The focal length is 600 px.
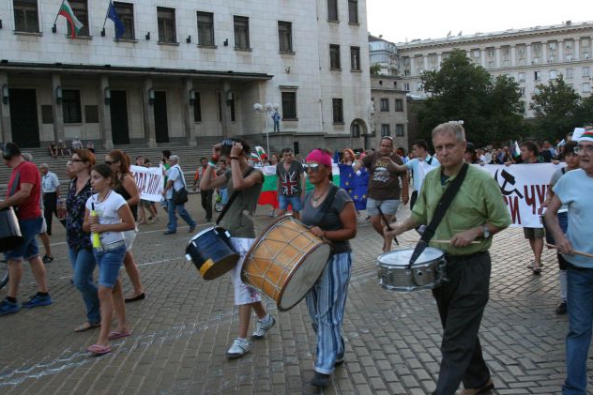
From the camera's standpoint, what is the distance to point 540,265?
8.66 m

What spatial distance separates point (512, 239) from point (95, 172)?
337 inches

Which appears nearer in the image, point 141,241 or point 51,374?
point 51,374

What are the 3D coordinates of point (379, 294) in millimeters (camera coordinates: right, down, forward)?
(1068, 1242, 7664)

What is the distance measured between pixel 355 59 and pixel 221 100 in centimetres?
1449

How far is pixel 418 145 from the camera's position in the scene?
35.6 ft

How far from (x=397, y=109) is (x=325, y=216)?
68789 millimetres

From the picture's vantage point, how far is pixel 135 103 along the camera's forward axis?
1555 inches

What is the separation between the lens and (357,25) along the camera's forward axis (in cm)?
5065

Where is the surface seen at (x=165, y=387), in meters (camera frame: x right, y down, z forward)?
(-1.06, 1.54, 4.92)

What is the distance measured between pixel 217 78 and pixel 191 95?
2.22 metres

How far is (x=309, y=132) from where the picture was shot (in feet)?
148

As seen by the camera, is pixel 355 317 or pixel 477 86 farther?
pixel 477 86

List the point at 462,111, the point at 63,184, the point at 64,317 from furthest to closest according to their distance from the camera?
the point at 462,111
the point at 63,184
the point at 64,317

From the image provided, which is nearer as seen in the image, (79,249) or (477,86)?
(79,249)

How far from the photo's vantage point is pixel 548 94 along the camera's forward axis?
72506 mm

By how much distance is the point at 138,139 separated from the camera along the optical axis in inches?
1564

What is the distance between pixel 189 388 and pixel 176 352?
970mm

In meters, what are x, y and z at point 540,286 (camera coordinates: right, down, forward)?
(3.18, 1.16, 7.68)

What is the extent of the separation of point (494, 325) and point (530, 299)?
4.00 feet

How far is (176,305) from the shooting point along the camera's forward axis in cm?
765

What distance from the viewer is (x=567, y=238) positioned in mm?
4180

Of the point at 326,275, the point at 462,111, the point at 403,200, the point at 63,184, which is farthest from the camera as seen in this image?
the point at 462,111
